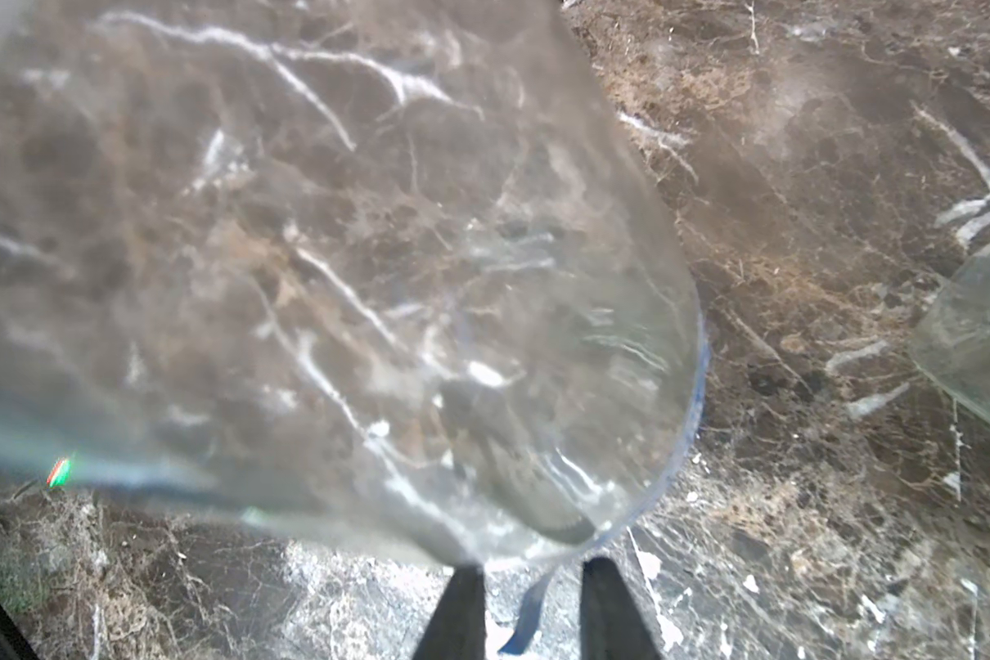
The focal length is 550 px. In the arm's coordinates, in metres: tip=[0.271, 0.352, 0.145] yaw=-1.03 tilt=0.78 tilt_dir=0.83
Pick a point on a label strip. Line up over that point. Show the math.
Label strip: pixel (527, 608)
Going straight down, the gripper lands at: (626, 507)
Gap right in the picture ≈ -0.041 m
Gap up in the picture ≈ -0.037 m
Picture right, in the arm's axes = (cos(yaw), sin(yaw)) = (cos(-1.03), sin(-1.03)) = (0.515, -0.857)
Picture up, in the arm's axes = (-sin(yaw), cos(yaw)) = (0.857, 0.515)
Move = gap right × picture right + gap up × picture up = -0.041 × (0.515, -0.857) + (-0.037) × (0.857, 0.515) = (-0.053, 0.016) m
New position = tip + move = (0.271, 0.352) + (-0.053, 0.016) = (0.218, 0.368) m
Distance to move = √((-0.053)² + 0.016²) = 0.055 m
Lined up already (within 0.02 m)? 0.055 ≥ 0.02, so no
